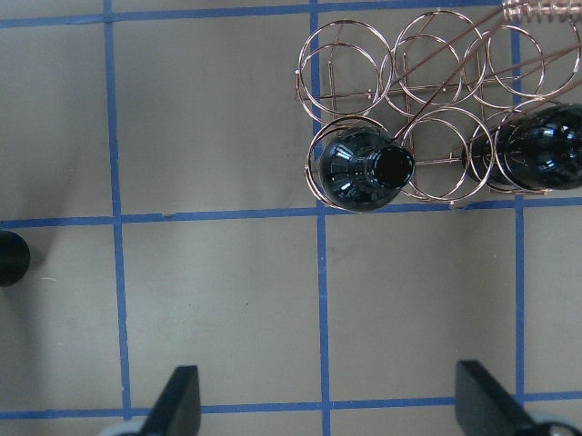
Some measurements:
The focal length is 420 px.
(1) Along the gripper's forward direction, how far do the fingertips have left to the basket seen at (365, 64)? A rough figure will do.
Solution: 36 centimeters from the fingertips.
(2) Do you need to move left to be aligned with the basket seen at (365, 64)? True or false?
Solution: False
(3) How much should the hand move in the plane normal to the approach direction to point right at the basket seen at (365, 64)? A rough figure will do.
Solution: Go 7 centimeters to the right and 21 centimeters up.
